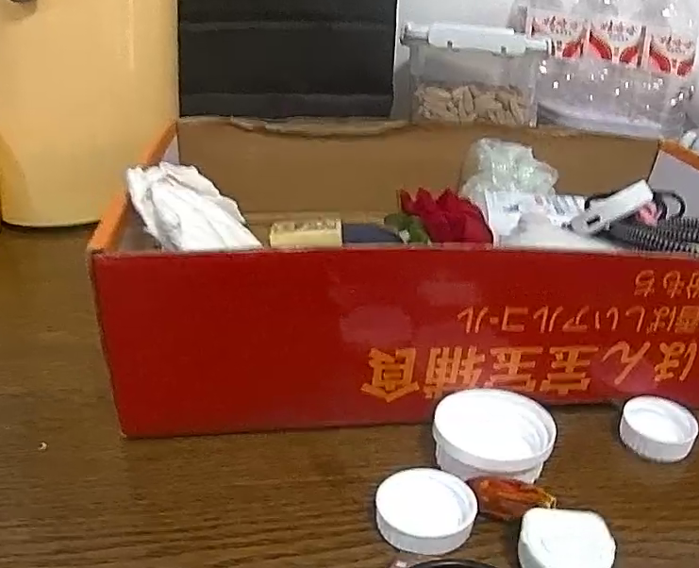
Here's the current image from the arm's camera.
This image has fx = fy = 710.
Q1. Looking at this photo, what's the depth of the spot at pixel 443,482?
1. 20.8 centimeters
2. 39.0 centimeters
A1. 1. 20.8 centimeters

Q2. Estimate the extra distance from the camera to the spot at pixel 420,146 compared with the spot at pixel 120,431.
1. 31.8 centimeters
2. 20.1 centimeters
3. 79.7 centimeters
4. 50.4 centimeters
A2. 2. 20.1 centimeters

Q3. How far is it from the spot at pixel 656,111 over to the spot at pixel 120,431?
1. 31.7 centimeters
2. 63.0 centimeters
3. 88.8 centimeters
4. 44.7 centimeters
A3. 2. 63.0 centimeters

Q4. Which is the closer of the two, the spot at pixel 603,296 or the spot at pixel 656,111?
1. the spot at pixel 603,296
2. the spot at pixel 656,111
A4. 1. the spot at pixel 603,296

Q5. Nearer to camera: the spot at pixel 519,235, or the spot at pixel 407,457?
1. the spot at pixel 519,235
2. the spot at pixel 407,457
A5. 2. the spot at pixel 407,457

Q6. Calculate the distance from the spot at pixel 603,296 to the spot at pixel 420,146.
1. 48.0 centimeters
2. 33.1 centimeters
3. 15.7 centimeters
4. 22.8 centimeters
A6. 4. 22.8 centimeters

